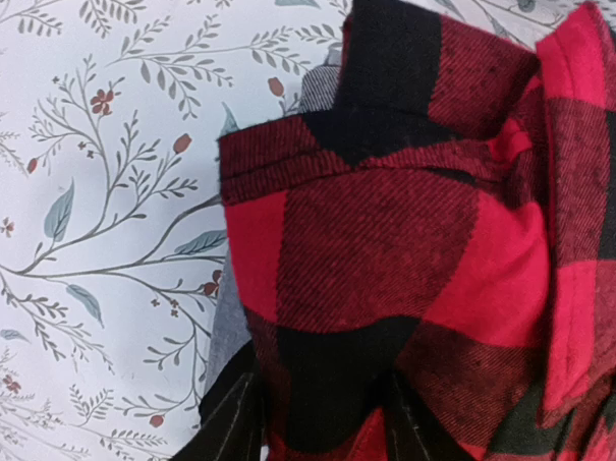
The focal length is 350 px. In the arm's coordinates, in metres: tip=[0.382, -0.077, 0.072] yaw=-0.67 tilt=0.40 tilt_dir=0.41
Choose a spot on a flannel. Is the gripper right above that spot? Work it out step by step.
Flannel: pixel (439, 232)
Where the gripper would land: (322, 387)
Gap right in the picture ≈ 0.021 m
Gap up in the picture ≈ 0.050 m
Picture right, in the arm's axes = (cos(yaw), sin(yaw)) = (cos(-0.67), sin(-0.67)) = (0.784, -0.621)
Picture up, in the arm's axes = (-sin(yaw), cos(yaw)) = (0.621, 0.784)
Move = gap right × picture right + gap up × picture up = 0.021 × (0.784, -0.621) + 0.050 × (0.621, 0.784) = (0.048, 0.026) m
Target = tip + move = (0.382, -0.077) + (0.048, 0.026) = (0.430, -0.051) m
Distance to move = √(0.048² + 0.026²) = 0.055 m
Lined up (within 0.02 m)? 0.055 ≥ 0.02, so no
